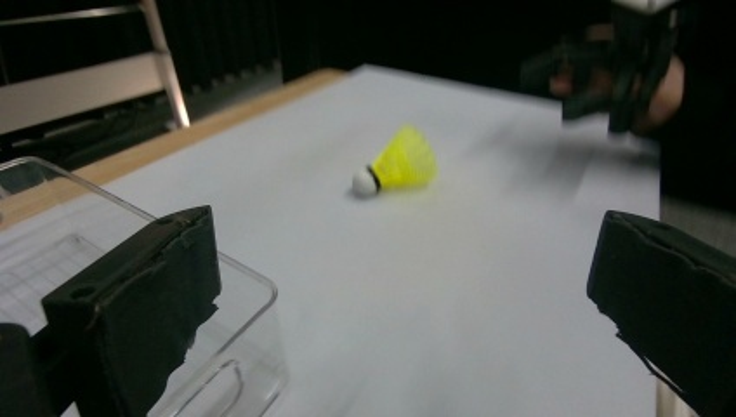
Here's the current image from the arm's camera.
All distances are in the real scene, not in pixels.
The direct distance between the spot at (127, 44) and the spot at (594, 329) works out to one hundred ninety-five centimetres.
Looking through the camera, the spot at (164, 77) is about one hundred seventy-one centimetres away.
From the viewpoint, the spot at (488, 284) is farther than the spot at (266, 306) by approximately thirteen centimetres.
